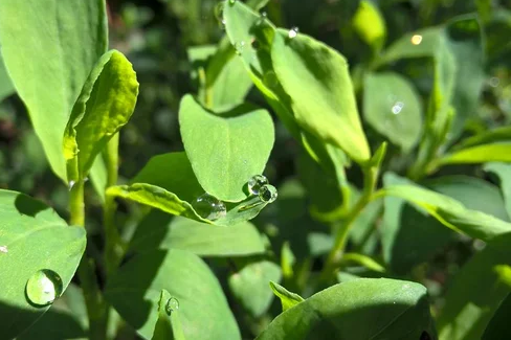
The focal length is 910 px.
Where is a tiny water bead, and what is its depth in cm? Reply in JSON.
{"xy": [43, 288], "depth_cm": 10.4}
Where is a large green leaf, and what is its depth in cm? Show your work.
Location: (196, 236)
Endpoints: (135, 231), (264, 244)
Apparent span = sqrt((264 - 135)^2 + (244 - 231)^2) = 130 px
Real span ≈ 1.8 cm
Distance = focal length * real span / apparent span = 910 * 1.8 / 130 = 12.6 cm
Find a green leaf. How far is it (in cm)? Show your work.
Location: (319, 91)
Endpoints: (239, 6), (363, 161)
Apparent span = sqrt((363 - 239)^2 + (161 - 6)^2) = 198 px
Real span ≈ 2.7 cm
Distance = focal length * real span / apparent span = 910 * 2.7 / 198 = 12.4 cm
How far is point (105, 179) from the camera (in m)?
0.126
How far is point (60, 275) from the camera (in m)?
0.106
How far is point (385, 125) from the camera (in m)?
0.160
